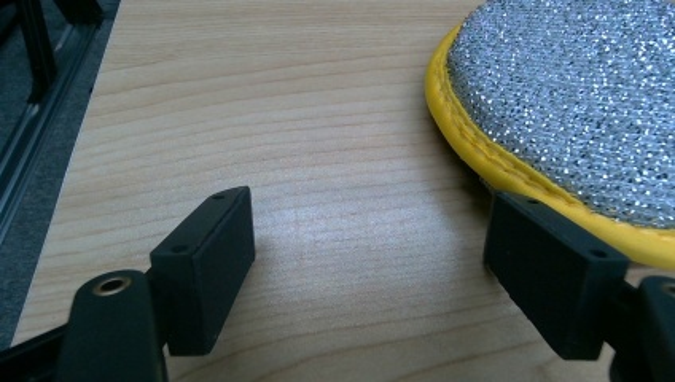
Q: How much more remote from the camera is the spot at column 32, row 166 than the spot at column 570, row 363? No need to be exact. Answer in a sentence.
A: The gap is 898 mm.
Q: Quick check: how far is the spot at column 306, row 360 from the spot at column 491, row 250? No need to be exact. Answer in a sentence.
A: It comes to 60 mm.
Q: Depth of the spot at column 306, row 360 from the viewer? No need to be exact. Tell me briefly.
A: About 95 mm.
Q: I want to know how far the spot at column 491, row 250 is from the camera. No need to be exact. Tell me briefly.
A: Roughly 96 mm.
Q: distance from camera to the spot at column 460, row 86? No need to be exact. Tell me briefly.
A: Roughly 115 mm.
